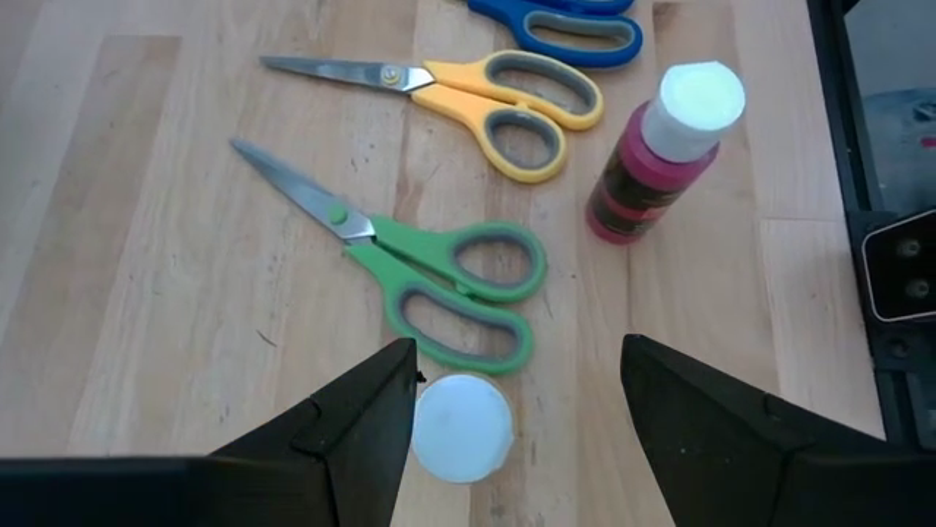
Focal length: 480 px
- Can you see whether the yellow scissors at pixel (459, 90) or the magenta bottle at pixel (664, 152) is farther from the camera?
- The yellow scissors
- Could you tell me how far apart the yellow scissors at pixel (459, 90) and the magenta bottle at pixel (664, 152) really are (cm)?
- Approx. 13.3 cm
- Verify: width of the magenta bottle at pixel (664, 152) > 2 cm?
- Yes
